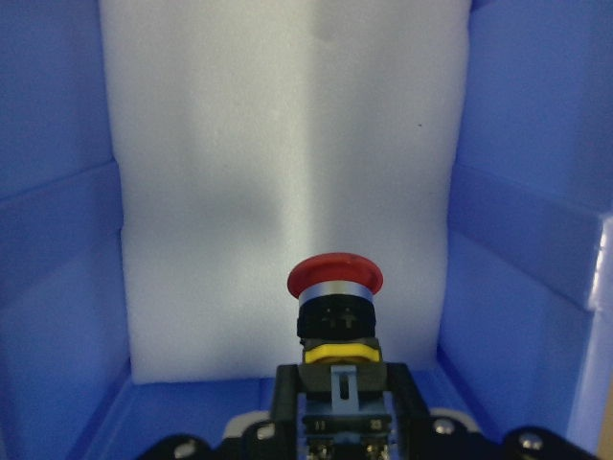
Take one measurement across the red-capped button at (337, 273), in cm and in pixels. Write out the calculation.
True span ≈ 3.6 cm
Opposite edges: (289, 276), (381, 271)
Apparent span = √((381 − 289)² + (276 − 271)²) = 92 px
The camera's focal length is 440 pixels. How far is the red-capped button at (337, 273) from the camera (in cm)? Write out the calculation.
Depth = focal length × true span ÷ apparent span = 440 × 3.6 ÷ 92 = 17.2 cm
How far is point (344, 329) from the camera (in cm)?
15.2
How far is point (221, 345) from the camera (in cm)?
25.6
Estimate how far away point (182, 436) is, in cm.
10.6
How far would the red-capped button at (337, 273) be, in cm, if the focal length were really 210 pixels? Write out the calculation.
Depth = focal length × true span ÷ apparent span = 210 × 3.6 ÷ 92 = 8.2 cm
